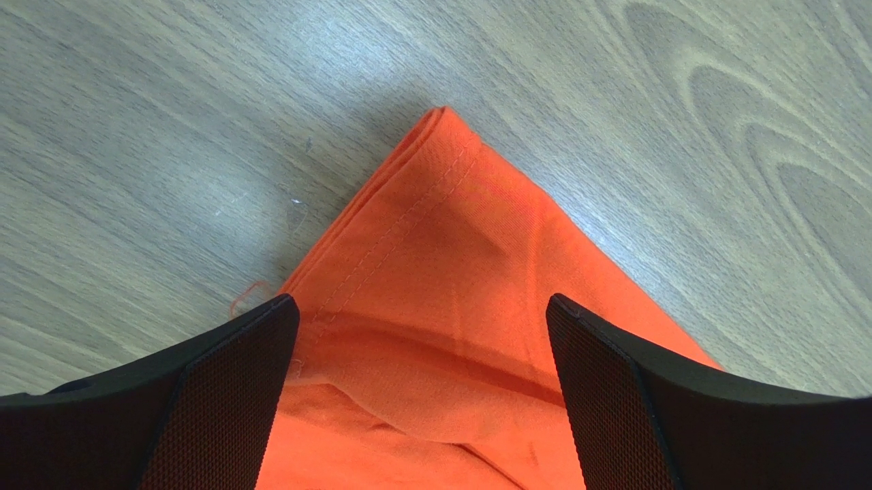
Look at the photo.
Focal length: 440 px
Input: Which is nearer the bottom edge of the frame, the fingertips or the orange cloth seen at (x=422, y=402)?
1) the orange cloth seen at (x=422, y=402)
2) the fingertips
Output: 1
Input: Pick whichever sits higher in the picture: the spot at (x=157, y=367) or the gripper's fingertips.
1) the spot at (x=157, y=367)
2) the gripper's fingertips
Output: 2
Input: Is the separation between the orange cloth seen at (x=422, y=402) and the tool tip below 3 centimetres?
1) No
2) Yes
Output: 1
